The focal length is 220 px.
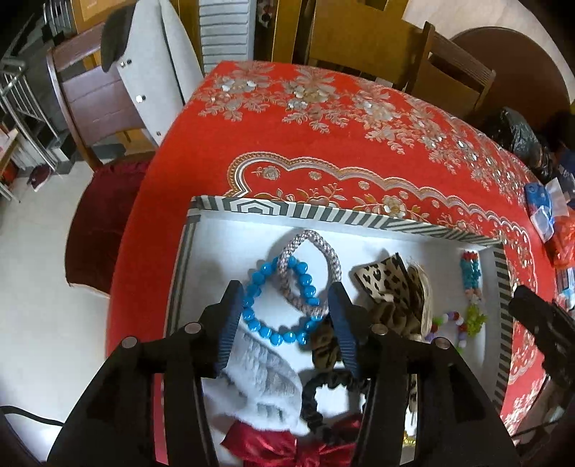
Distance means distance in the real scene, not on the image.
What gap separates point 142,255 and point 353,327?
0.17 metres

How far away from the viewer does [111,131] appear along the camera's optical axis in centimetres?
47.9

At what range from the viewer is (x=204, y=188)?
19.1 cm

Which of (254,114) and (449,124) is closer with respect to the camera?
(254,114)

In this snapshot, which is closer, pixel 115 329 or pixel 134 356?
pixel 134 356

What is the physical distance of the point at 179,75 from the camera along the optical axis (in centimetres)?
41.4

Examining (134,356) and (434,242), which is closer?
(134,356)

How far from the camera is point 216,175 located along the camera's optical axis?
0.648 feet

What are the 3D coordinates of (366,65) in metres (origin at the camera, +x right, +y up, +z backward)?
(0.288, 0.598, -0.576)

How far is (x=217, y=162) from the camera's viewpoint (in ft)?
0.67

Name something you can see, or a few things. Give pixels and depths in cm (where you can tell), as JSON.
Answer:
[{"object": "red embroidered tablecloth", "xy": [323, 144], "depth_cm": 22.8}, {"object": "leopard-print bow", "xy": [390, 284], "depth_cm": 16.3}, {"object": "blue bead bracelet", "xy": [277, 336]}, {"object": "black scrunchie", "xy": [313, 395], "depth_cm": 12.8}, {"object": "silver rope bracelet", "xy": [325, 248]}, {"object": "red bow", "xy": [288, 445]}]

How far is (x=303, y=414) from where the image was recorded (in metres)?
0.12

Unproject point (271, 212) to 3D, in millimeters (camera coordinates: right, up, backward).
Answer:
(-10, 16, -162)

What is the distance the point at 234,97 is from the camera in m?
0.25

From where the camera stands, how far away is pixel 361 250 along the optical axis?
0.590ft

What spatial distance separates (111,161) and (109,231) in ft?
0.94

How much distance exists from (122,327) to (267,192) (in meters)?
0.17

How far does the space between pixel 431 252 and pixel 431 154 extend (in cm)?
16.3
